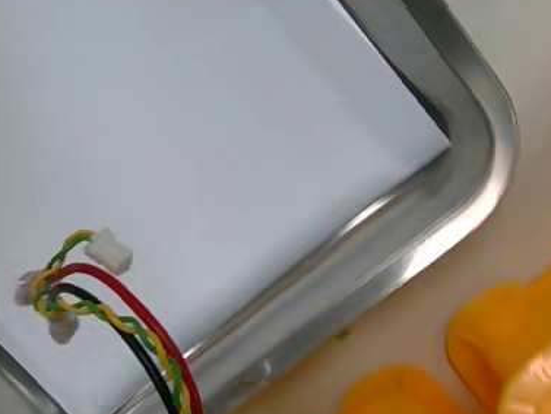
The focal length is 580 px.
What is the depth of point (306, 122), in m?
0.242
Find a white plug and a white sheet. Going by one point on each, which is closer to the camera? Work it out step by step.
White plug: pixel (104, 246), depth ≈ 25.5 cm
White sheet: pixel (60, 5), depth ≈ 23.1 cm
Comparison: 23.1 < 25.5
Answer: white sheet
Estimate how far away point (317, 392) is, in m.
0.279
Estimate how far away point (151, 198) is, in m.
0.252
